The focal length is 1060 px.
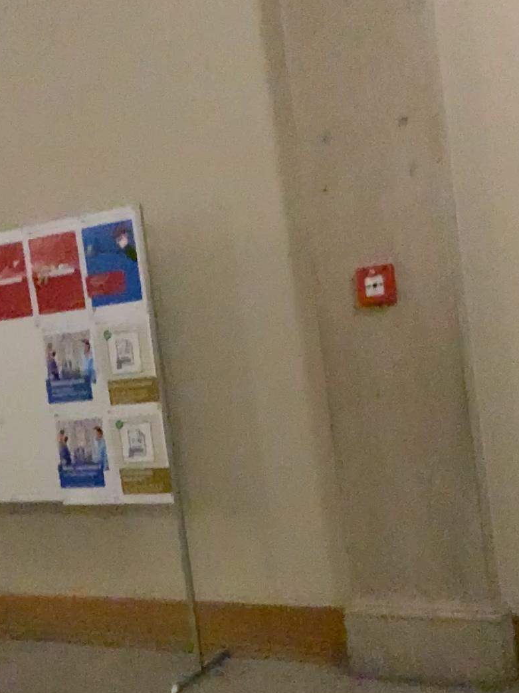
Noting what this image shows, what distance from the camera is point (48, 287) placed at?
4.46 m

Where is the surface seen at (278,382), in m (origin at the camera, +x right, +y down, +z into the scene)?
(0.08, 0.14, 4.27)

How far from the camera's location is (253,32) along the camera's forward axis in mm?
4175

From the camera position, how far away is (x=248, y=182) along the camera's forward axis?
14.0ft

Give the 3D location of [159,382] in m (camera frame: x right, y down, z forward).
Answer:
(-0.42, 0.15, 4.39)

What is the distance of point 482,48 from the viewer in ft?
12.3

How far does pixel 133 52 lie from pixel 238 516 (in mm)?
1999

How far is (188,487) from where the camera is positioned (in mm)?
4555

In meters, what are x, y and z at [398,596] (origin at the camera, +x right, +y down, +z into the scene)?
(0.52, 0.94, 3.97)

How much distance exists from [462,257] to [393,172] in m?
0.39

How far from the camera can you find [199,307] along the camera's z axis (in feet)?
14.5

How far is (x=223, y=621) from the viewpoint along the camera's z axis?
4507mm

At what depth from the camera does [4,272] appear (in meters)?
4.57

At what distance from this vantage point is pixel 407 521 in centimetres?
393
